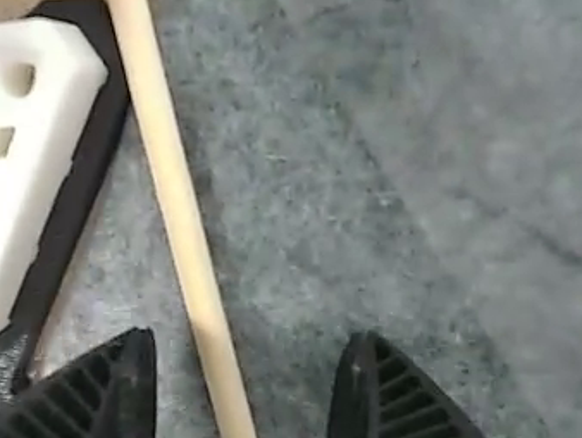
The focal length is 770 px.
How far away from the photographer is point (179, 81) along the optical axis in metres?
0.123

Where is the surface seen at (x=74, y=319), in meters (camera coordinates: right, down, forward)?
(-0.037, 0.017, 0.131)

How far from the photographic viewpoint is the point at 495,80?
0.389 ft

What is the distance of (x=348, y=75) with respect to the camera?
120 mm

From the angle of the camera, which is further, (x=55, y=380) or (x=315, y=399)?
(x=315, y=399)

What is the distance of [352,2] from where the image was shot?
11.8cm

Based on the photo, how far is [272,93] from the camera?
0.122 meters

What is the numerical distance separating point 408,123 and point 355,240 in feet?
0.065

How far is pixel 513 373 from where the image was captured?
0.413 feet

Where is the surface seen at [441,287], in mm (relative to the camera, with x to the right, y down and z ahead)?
(23, 11, 124)

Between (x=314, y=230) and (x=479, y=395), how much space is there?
37 millimetres

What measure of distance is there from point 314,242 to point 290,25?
1.34 inches

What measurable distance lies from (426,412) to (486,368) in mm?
22

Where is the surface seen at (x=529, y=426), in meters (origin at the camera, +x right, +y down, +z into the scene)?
(0.038, 0.033, 0.128)

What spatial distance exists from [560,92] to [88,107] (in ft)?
0.233

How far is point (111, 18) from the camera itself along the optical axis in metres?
0.122

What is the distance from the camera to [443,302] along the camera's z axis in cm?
12.5

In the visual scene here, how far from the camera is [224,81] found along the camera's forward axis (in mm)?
122
